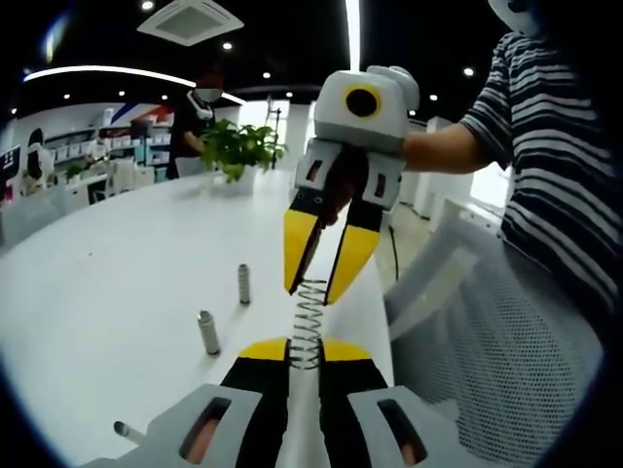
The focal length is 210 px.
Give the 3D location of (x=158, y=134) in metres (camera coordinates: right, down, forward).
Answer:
(-3.377, -2.412, 3.241)

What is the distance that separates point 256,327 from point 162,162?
194.27 inches

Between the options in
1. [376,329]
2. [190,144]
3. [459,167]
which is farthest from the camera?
[190,144]

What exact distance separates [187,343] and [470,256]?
355 millimetres

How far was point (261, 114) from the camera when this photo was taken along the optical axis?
4.405 meters

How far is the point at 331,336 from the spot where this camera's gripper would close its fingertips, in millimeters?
123

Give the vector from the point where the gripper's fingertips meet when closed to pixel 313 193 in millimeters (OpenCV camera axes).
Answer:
(0, -91, 22)

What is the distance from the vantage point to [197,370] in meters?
0.153

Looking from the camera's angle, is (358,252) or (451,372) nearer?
(358,252)

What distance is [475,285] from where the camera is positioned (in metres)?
0.188

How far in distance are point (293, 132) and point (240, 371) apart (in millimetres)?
5192

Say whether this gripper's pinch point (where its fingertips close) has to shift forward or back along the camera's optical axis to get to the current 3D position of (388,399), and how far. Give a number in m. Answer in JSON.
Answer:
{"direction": "back", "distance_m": 0.068}

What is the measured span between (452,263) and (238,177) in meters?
0.764

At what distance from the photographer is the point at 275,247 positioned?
0.421 metres

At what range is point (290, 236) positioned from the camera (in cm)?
11.9

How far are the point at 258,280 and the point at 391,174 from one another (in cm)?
24.4

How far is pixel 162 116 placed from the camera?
3335 millimetres

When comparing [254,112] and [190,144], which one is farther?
[254,112]

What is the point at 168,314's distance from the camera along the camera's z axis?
208 millimetres

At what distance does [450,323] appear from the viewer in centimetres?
20.2

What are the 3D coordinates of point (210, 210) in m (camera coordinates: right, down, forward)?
(-0.314, -0.101, 0.604)

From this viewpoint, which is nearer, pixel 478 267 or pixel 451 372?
pixel 451 372

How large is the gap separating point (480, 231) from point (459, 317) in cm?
11.1

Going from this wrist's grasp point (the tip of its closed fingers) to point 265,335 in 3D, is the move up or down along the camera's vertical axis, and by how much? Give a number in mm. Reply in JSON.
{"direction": "down", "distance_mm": 48}

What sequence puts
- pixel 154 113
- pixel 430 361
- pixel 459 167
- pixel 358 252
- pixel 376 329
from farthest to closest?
pixel 154 113, pixel 459 167, pixel 376 329, pixel 430 361, pixel 358 252

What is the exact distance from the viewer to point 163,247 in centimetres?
35.3

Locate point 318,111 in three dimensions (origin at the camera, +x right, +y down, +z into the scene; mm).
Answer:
(8, -105, 143)
